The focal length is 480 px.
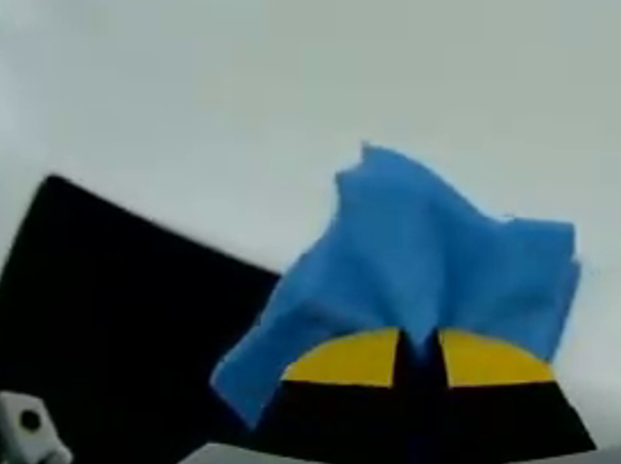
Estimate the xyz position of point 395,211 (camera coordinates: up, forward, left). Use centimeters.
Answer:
(0.5, 12.6, -2.3)

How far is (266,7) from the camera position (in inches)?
8.43

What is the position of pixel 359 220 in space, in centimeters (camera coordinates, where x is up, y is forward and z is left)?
(0.3, 13.0, -1.3)

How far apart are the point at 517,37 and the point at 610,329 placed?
0.375 ft

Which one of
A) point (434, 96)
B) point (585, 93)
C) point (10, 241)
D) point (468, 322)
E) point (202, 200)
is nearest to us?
point (468, 322)

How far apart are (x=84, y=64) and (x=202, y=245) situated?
0.166 m

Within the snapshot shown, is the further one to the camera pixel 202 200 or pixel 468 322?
pixel 202 200

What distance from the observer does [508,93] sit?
6.08 inches

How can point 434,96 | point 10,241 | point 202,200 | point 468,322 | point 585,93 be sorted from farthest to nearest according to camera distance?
point 10,241 → point 202,200 → point 434,96 → point 585,93 → point 468,322

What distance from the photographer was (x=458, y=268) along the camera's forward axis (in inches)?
4.62

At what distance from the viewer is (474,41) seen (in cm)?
16.6

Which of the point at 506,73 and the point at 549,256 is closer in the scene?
the point at 549,256

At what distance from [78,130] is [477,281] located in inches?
8.67

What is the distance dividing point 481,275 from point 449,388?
3.5 centimetres

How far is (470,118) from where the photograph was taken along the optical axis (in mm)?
157

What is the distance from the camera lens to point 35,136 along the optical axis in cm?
25.5

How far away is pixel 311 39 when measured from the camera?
0.196 meters

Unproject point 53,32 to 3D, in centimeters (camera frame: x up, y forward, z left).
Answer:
(13.1, 29.4, 19.7)

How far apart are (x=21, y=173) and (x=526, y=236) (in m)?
0.268

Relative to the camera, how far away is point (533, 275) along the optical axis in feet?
0.369

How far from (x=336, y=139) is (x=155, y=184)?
84 mm

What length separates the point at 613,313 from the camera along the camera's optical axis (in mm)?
121

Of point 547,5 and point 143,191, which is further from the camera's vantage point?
point 143,191
